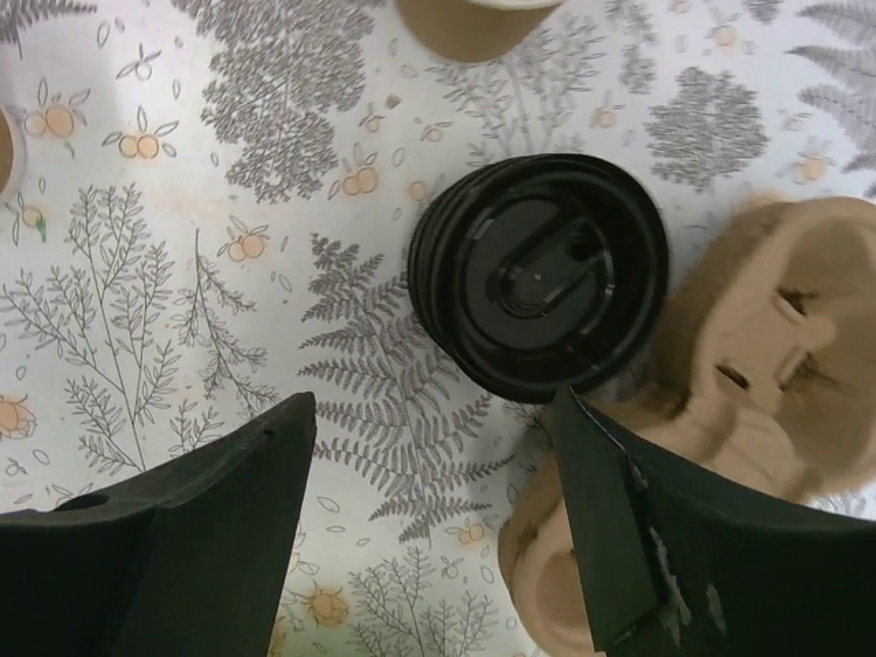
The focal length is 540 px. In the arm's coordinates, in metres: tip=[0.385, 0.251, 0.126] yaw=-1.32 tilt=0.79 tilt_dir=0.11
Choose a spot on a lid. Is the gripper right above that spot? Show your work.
Lid: at (539, 286)
Going straight down, the gripper lands at: (403, 352)
Error right in the image ≈ 0.048 m
Error up in the image ≈ 0.032 m
Image right, in the arm's axes = (cos(yaw), sin(yaw)) = (cos(-1.32), sin(-1.32)) = (0.248, -0.969)
Image up, in the arm's axes = (-sin(yaw), cos(yaw)) = (0.969, 0.248)
Move = error right × image right + error up × image up = 0.048 × (0.248, -0.969) + 0.032 × (0.969, 0.248) = (0.043, -0.039) m
New position = tip + move = (0.385, 0.251) + (0.043, -0.039) = (0.428, 0.212) m
Distance to move = √(0.043² + (-0.039)²) = 0.058 m
Lined up (within 0.02 m)? 0.058 ≥ 0.02, so no
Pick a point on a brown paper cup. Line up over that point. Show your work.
Brown paper cup: at (467, 30)
Going straight down, the gripper lands at: (403, 352)
Error right in the image ≈ 0.018 m
Error up in the image ≈ 0.123 m
Image right, in the arm's axes = (cos(yaw), sin(yaw)) = (cos(-1.32), sin(-1.32)) = (0.248, -0.969)
Image up, in the arm's axes = (-sin(yaw), cos(yaw)) = (0.969, 0.248)
Move = error right × image right + error up × image up = 0.018 × (0.248, -0.969) + 0.123 × (0.969, 0.248) = (0.124, 0.013) m
New position = tip + move = (0.385, 0.251) + (0.124, 0.013) = (0.509, 0.264) m
Distance to move = √(0.124² + 0.013²) = 0.125 m
Lined up already (within 0.02 m)? 0.125 ≥ 0.02, so no
